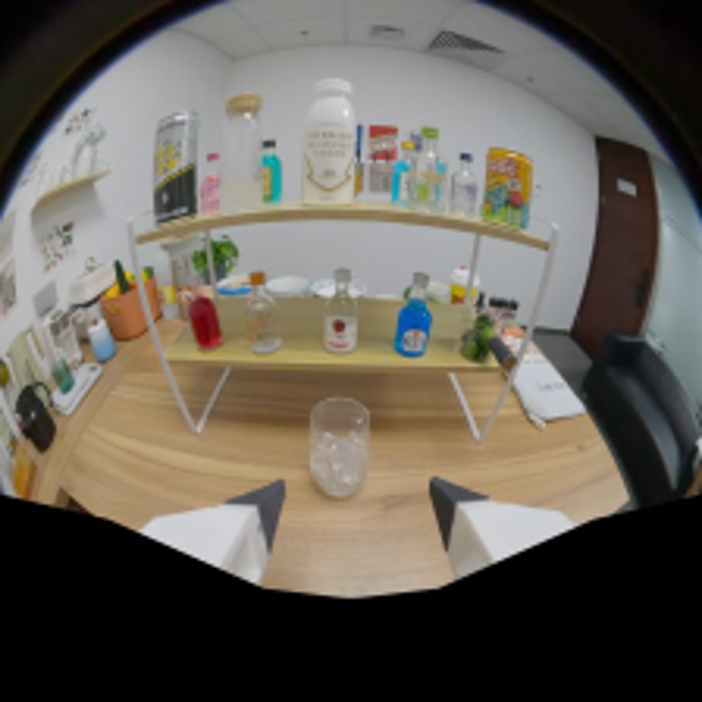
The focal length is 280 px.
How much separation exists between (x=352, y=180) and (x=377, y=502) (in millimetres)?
380

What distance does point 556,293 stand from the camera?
2.140m

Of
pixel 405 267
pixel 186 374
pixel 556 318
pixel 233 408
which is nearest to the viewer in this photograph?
pixel 233 408

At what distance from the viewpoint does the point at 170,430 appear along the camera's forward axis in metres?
0.393

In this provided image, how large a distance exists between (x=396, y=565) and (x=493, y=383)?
429 mm

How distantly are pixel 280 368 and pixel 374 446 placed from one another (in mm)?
196

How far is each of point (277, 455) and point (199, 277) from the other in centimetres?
126.7

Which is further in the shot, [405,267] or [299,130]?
[405,267]

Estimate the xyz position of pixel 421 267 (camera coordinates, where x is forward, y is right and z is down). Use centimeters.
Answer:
(206.8, 56.1, -68.0)

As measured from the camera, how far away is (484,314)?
31.0 centimetres

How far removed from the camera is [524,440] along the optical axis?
0.403 m

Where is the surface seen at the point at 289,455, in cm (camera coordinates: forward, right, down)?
(38.3, -9.2, 15.4)

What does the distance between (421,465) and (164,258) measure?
0.837 meters

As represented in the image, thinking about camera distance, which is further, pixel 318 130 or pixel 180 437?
pixel 180 437

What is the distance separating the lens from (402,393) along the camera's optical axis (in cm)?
50.9

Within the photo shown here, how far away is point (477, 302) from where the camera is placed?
2.471 feet

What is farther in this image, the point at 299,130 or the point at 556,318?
the point at 556,318

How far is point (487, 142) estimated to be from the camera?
1437mm

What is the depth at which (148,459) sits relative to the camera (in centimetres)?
33.3

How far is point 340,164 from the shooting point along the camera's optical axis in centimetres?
20.8

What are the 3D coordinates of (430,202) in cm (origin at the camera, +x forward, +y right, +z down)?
(22.3, 7.5, -14.3)

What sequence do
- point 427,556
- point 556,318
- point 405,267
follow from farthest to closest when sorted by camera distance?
point 556,318 > point 405,267 > point 427,556

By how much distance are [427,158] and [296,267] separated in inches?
78.23
